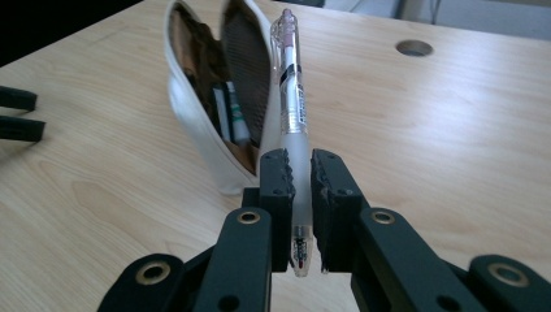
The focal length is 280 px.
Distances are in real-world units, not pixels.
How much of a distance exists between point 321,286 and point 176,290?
163 mm

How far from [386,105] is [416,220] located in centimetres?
14.4

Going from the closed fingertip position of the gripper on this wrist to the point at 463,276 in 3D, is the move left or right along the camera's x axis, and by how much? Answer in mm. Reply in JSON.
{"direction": "right", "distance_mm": 31}

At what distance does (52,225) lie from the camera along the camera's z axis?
24.1 cm

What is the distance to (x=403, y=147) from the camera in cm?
27.4

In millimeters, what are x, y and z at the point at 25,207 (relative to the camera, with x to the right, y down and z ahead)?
(-228, 47, 257)

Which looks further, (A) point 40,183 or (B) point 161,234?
(A) point 40,183

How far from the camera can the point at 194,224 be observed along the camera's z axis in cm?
23.3

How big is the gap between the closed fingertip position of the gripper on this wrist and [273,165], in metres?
0.020

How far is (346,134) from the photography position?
291mm

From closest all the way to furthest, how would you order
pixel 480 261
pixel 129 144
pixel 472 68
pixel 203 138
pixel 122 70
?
pixel 480 261 < pixel 203 138 < pixel 129 144 < pixel 472 68 < pixel 122 70

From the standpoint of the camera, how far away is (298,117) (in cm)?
13.8

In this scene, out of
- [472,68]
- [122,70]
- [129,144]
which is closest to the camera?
[129,144]

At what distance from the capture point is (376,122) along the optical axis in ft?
0.983

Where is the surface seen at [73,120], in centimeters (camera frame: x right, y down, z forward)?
(-24.4, -4.3, 33.9)

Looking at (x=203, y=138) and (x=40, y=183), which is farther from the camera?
(x=40, y=183)

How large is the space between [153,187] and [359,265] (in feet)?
0.751

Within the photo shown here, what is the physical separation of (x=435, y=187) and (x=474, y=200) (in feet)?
0.098

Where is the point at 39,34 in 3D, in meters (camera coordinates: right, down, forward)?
(-0.744, -0.384, 0.888)

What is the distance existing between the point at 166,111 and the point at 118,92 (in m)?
0.088

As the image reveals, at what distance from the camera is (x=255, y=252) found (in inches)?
2.37

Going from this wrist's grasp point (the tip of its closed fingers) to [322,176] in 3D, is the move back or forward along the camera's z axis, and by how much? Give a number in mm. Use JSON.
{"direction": "back", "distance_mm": 23}

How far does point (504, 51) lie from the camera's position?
1.234ft

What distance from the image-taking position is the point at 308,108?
32.3cm

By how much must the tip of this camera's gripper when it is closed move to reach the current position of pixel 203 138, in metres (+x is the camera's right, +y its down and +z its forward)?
(-0.058, -0.018, 0.082)

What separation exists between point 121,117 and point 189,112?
0.645 feet
